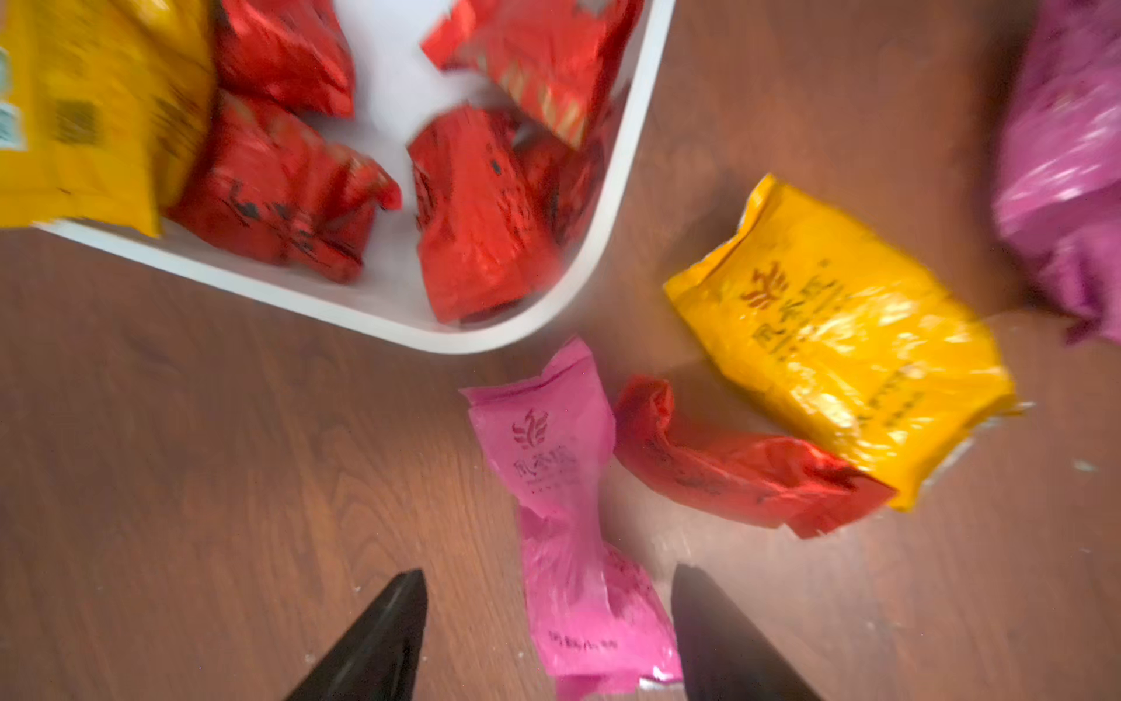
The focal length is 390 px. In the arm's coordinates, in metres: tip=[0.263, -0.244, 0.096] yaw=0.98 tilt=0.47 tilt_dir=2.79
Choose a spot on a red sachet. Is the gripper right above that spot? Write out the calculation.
Red sachet: pixel (488, 249)
Going straight down, the gripper lands at: (578, 467)
Offset right in the picture ≈ -0.029 m
Offset up in the picture ≈ 0.085 m
Picture right, in the arm's axes = (cos(yaw), sin(yaw)) = (cos(0.98), sin(0.98)) = (0.557, 0.830)
Picture up, in the arm's axes = (-sin(yaw), cos(yaw)) = (-0.830, 0.557)
Move = offset right × picture right + offset up × picture up = -0.029 × (0.557, 0.830) + 0.085 × (-0.830, 0.557) = (-0.087, 0.023) m
New position = tip + move = (0.263, -0.244) + (-0.087, 0.023) = (0.176, -0.221) m
Distance to move = √((-0.087)² + 0.023²) = 0.090 m
Lined up (within 0.02 m)? 0.090 ≥ 0.02, so no
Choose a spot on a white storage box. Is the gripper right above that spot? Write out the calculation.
White storage box: pixel (406, 91)
Going straight down, the gripper lands at: (578, 467)
Offset right in the picture ≈ -0.081 m
Offset up in the picture ≈ 0.168 m
Picture right, in the arm's axes = (cos(yaw), sin(yaw)) = (cos(0.98), sin(0.98)) = (0.557, 0.830)
Picture up, in the arm's axes = (-sin(yaw), cos(yaw)) = (-0.830, 0.557)
Move = offset right × picture right + offset up × picture up = -0.081 × (0.557, 0.830) + 0.168 × (-0.830, 0.557) = (-0.185, 0.026) m
New position = tip + move = (0.263, -0.244) + (-0.185, 0.026) = (0.078, -0.218) m
Distance to move = √((-0.185)² + 0.026²) = 0.187 m
Lined up (within 0.02 m)? 0.187 ≥ 0.02, so no
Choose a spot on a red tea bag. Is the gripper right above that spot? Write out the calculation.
Red tea bag: pixel (282, 52)
Going straight down, the gripper lands at: (578, 467)
Offset right in the picture ≈ -0.112 m
Offset up in the picture ≈ 0.162 m
Picture right, in the arm's axes = (cos(yaw), sin(yaw)) = (cos(0.98), sin(0.98)) = (0.557, 0.830)
Picture up, in the arm's axes = (-sin(yaw), cos(yaw)) = (-0.830, 0.557)
Move = offset right × picture right + offset up × picture up = -0.112 × (0.557, 0.830) + 0.162 × (-0.830, 0.557) = (-0.197, -0.003) m
New position = tip + move = (0.263, -0.244) + (-0.197, -0.003) = (0.066, -0.247) m
Distance to move = √((-0.197)² + (-0.003)²) = 0.197 m
Lined up (within 0.02 m)? 0.197 ≥ 0.02, so no
